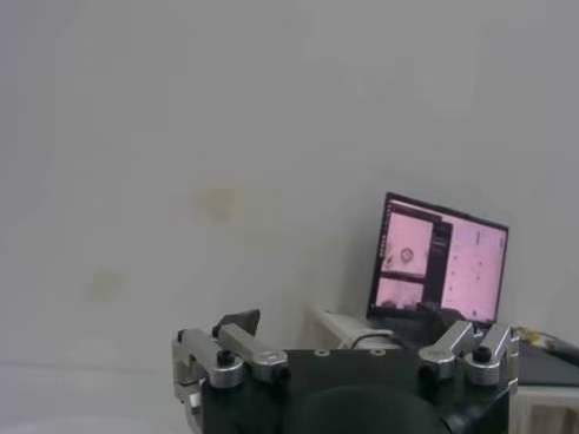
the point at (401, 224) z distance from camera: 775 mm
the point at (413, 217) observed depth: 788 mm
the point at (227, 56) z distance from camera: 736 mm
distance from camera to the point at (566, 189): 993 mm
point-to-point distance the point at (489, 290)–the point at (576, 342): 438 mm
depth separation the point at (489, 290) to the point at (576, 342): 172 mm
